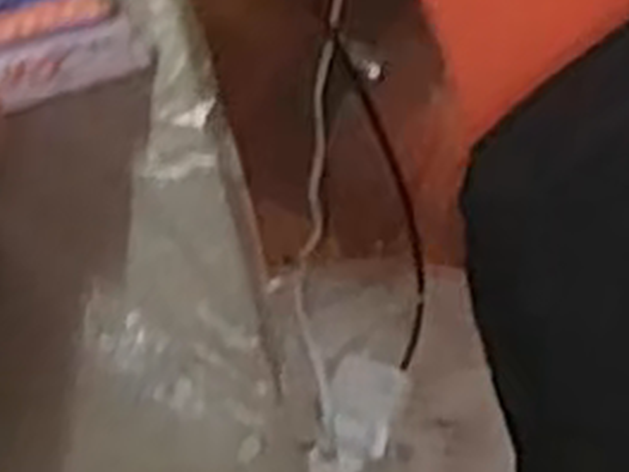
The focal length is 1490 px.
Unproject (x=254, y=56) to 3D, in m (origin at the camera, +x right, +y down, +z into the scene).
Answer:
(-0.062, -0.186, 1.549)

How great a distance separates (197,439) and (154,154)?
0.485 feet

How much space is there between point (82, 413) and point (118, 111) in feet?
0.515

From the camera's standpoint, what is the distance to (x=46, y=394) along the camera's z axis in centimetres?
77.1

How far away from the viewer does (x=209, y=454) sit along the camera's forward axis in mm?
753

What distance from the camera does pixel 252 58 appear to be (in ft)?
5.080

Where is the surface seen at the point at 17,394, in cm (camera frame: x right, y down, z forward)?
(-15.3, 8.2, 77.1)

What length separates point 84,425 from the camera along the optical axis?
767 millimetres

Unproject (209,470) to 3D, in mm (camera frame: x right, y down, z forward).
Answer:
(-53, 118, 751)

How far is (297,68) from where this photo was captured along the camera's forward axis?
1559 millimetres

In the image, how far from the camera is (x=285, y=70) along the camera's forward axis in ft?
5.107

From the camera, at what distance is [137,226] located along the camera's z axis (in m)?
0.769

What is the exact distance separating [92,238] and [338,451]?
0.638 ft

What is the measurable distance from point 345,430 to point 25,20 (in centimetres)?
34.0

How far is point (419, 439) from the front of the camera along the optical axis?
113.6cm

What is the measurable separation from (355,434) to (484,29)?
1.083 feet

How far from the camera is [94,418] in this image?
76.5 cm
